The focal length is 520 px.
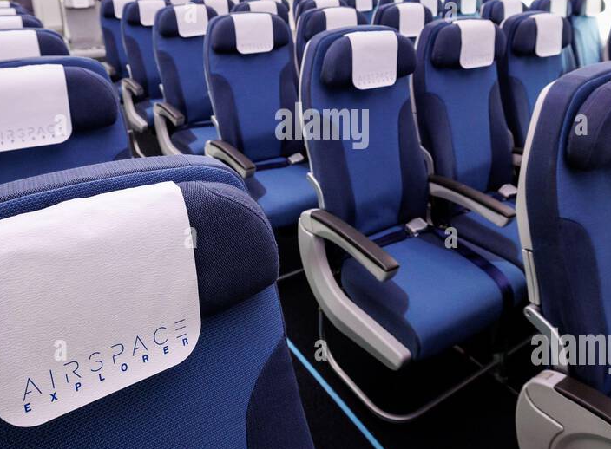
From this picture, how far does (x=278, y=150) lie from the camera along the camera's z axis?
11.2 ft

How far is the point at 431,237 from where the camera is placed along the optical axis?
96.4 inches

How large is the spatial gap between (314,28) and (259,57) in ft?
3.55

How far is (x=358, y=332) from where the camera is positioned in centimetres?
204

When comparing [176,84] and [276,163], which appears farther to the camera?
[176,84]

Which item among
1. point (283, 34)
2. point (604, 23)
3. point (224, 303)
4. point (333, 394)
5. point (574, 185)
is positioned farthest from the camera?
point (604, 23)

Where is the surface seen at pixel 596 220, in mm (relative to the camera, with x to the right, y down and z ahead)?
(800, -15, 1396)

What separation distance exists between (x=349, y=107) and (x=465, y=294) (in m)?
0.95

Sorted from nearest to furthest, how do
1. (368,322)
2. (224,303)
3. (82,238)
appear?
(82,238)
(224,303)
(368,322)

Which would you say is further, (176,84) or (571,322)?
(176,84)

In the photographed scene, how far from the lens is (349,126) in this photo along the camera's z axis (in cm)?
229

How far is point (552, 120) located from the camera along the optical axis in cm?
132

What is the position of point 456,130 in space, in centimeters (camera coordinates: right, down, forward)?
(81, -51, 270)

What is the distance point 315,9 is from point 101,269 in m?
3.92

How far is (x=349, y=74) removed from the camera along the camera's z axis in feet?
7.12

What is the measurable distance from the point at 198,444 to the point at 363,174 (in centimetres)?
164

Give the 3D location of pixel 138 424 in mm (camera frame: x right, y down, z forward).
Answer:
(-250, 296, 826)

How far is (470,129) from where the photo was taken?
9.01 feet

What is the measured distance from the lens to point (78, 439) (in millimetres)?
787

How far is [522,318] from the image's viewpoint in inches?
111

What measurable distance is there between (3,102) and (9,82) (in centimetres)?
7

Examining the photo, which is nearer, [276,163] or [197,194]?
[197,194]

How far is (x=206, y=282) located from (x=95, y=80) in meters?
1.27
